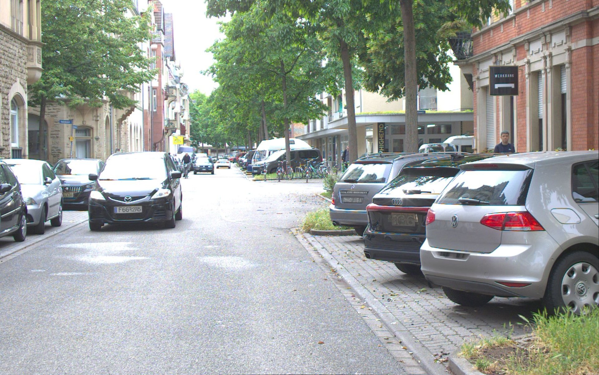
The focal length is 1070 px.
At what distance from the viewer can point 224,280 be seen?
43.2ft

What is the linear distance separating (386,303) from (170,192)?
462 inches

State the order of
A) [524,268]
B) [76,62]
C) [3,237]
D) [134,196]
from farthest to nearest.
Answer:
[76,62]
[134,196]
[3,237]
[524,268]

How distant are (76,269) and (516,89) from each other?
56.3 ft

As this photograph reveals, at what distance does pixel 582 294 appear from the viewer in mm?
8856

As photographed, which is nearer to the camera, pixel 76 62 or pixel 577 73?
pixel 577 73

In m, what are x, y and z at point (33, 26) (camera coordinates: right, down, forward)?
(-9.03, -5.33, 36.63)

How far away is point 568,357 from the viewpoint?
719 cm

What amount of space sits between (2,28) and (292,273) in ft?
68.2

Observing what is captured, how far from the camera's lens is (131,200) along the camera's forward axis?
2174 cm

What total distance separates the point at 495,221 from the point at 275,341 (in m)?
2.11

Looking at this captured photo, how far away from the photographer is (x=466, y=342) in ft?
28.1

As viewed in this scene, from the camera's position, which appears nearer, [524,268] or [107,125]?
[524,268]

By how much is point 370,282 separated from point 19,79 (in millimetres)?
23732

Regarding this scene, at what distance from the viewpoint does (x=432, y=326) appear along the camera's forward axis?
9356 mm

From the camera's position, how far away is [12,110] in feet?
108

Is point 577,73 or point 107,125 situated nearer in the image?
point 577,73

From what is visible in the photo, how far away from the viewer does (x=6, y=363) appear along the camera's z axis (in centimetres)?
791

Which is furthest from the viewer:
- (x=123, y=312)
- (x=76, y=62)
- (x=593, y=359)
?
(x=76, y=62)

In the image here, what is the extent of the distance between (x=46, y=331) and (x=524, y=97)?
22.4 m

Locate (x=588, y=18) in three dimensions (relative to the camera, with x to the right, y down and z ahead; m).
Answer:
(6.45, -3.63, 23.67)

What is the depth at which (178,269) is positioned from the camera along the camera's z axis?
14.3 metres

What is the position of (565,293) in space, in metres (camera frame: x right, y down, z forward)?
(2.19, 0.89, 8.72)
